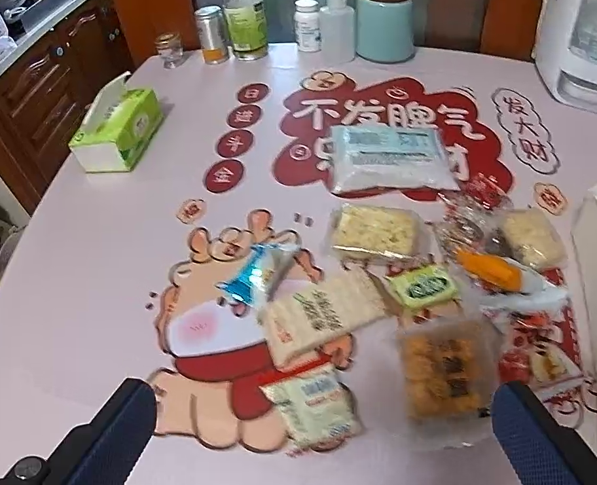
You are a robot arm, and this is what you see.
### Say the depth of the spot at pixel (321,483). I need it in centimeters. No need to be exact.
About 30 cm

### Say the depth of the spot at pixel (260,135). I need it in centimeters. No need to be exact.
About 57 cm

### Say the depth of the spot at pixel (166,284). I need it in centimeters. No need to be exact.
About 43 cm

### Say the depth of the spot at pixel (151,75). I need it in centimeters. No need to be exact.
About 74 cm

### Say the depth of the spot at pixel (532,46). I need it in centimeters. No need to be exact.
About 67 cm

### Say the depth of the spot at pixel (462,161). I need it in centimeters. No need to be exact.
About 51 cm

